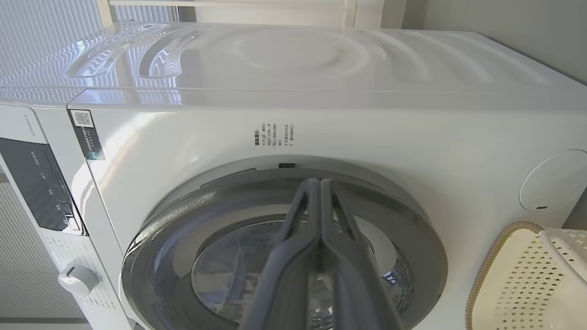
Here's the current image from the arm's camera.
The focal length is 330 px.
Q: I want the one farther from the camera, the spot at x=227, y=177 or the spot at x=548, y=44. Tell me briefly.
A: The spot at x=548, y=44 is further away.
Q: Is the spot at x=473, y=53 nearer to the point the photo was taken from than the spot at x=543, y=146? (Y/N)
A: N
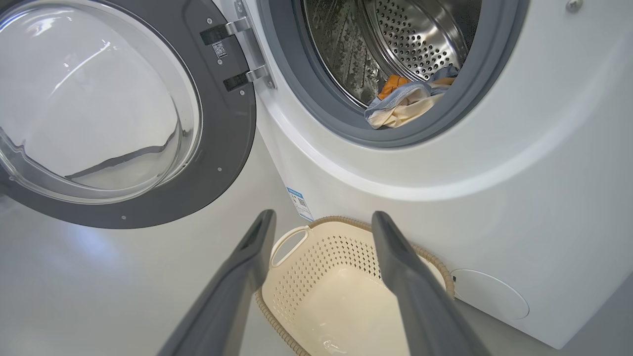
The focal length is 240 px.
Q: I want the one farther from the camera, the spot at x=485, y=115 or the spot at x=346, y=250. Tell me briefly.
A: The spot at x=346, y=250 is further away.
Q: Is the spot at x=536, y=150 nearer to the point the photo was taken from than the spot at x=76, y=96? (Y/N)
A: Y
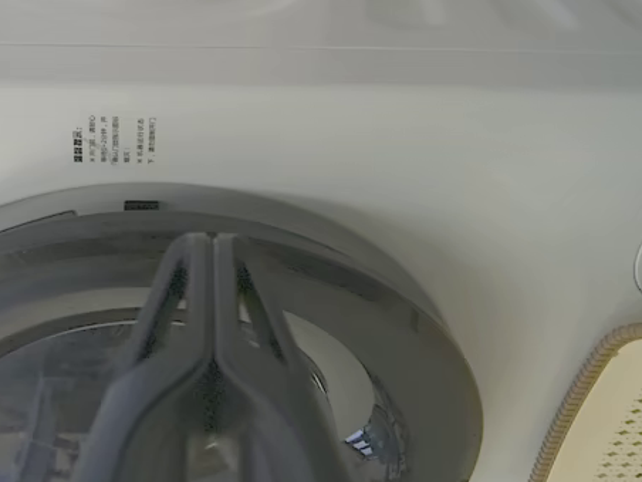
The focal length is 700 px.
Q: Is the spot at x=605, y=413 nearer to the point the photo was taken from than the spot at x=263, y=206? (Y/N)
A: N
